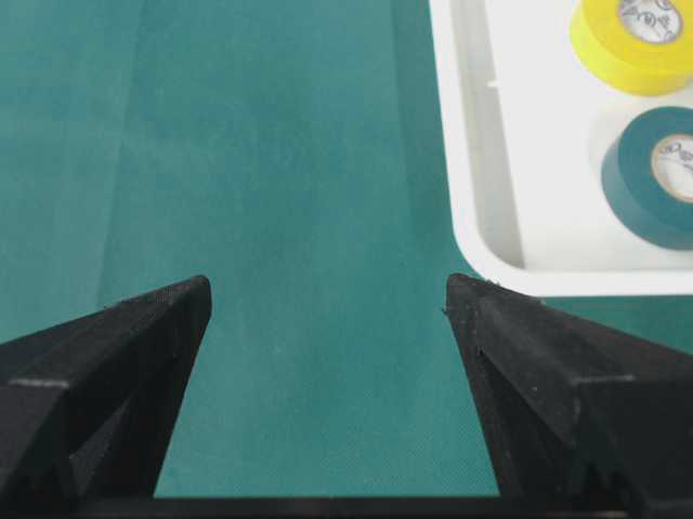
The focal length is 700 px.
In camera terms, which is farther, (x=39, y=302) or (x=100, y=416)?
(x=39, y=302)

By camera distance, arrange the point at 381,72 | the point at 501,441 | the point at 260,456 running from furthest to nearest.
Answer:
the point at 381,72, the point at 260,456, the point at 501,441

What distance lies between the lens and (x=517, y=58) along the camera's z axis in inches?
14.76

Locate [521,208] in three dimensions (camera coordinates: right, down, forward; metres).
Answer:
(0.087, -0.030, 0.341)

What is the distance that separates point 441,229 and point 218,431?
13.8 cm

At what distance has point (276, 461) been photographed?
28.9 cm

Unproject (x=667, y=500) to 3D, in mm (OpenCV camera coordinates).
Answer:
(36, 25, 78)

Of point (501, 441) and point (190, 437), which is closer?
point (501, 441)

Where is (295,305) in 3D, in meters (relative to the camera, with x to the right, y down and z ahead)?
(-0.021, 0.015, 0.316)

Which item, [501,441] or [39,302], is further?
[39,302]

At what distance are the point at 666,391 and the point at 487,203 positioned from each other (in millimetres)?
260

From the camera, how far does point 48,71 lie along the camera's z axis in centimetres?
35.6

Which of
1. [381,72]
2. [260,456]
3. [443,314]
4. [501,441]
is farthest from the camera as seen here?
[381,72]

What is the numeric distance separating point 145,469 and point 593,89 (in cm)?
32.8

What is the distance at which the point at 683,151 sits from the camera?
1.125 feet

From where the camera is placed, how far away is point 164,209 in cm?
33.0

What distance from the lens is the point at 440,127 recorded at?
357mm

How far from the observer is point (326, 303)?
317 millimetres

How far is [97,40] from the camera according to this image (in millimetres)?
365

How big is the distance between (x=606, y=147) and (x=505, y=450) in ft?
0.902

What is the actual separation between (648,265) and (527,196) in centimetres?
6.5

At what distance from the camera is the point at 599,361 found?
9.7 cm

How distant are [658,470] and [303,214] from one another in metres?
0.265
